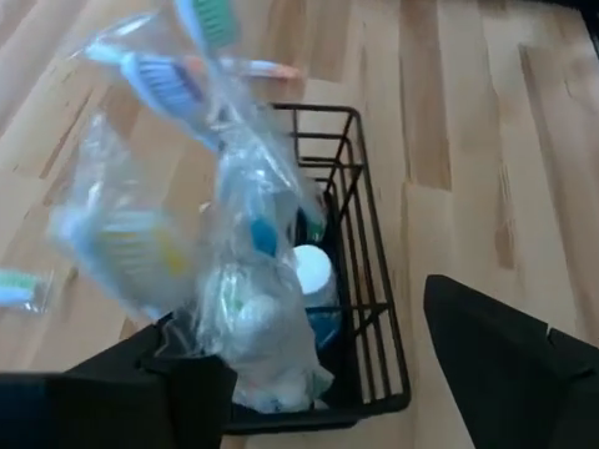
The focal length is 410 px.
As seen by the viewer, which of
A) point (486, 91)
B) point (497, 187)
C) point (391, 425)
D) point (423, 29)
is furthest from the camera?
point (423, 29)

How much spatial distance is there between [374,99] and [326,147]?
78 millimetres

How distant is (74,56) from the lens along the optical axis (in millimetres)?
359

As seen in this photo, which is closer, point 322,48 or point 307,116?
point 307,116

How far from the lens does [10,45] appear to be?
0.357 m

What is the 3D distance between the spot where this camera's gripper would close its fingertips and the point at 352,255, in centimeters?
17.8

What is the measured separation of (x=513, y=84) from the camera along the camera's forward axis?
15.98 inches

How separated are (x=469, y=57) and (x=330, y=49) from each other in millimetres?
148

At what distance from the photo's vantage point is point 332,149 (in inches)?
13.29

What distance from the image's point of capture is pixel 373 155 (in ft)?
1.114

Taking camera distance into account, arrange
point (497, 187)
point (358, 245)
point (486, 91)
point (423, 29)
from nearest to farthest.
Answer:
point (358, 245) → point (497, 187) → point (486, 91) → point (423, 29)

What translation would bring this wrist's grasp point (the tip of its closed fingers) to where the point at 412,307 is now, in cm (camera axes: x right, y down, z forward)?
(6.7, 3.7, 16.7)

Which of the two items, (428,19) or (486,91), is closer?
(486,91)

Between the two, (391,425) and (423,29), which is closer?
(391,425)

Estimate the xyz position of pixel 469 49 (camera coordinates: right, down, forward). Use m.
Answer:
(0.181, -0.186, 0.427)

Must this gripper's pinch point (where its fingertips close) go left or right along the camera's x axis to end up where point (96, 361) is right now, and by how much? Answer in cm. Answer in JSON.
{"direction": "left", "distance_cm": 4.3}

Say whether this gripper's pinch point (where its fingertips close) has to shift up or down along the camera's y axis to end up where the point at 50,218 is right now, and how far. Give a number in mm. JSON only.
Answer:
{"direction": "up", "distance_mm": 24}

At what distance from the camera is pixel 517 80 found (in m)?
0.410

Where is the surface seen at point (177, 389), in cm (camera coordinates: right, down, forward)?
(-1.9, 2.5, 6.2)

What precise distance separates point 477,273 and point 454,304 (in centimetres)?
22.9

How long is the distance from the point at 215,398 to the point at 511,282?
0.276m

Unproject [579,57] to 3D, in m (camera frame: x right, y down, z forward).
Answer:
(0.309, -0.184, 0.441)

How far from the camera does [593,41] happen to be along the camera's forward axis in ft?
1.503

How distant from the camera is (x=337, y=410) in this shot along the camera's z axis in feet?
0.482

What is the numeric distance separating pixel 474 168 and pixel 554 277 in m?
0.107

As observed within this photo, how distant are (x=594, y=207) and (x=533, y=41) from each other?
217 mm

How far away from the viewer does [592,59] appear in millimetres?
441
